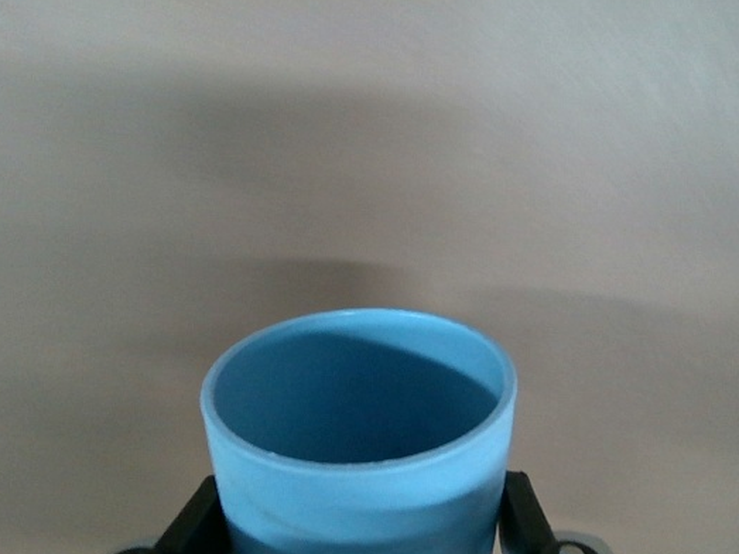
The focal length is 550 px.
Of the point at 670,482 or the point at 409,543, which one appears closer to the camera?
the point at 409,543

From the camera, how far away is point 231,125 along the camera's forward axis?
0.721 ft

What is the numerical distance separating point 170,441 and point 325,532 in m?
0.183

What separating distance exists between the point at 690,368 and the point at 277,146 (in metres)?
0.199

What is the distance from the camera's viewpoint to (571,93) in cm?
20.0

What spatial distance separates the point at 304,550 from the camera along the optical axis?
0.396ft

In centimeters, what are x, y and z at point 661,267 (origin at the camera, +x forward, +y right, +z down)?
(21.6, 12.0, -0.4)

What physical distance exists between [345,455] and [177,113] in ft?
0.480

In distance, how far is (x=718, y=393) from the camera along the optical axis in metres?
0.231

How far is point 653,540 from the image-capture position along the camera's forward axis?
0.260 m

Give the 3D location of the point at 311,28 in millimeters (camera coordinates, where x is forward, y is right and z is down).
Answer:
(205, -21, -91)

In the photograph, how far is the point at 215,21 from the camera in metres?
0.208

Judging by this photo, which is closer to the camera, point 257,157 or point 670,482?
point 257,157

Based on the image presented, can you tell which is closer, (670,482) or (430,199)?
(430,199)

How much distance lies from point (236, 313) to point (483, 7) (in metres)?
0.159

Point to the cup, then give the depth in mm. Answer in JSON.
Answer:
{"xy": [356, 479], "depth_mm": 112}

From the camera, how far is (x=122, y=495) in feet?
0.951

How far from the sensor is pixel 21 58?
0.222 metres
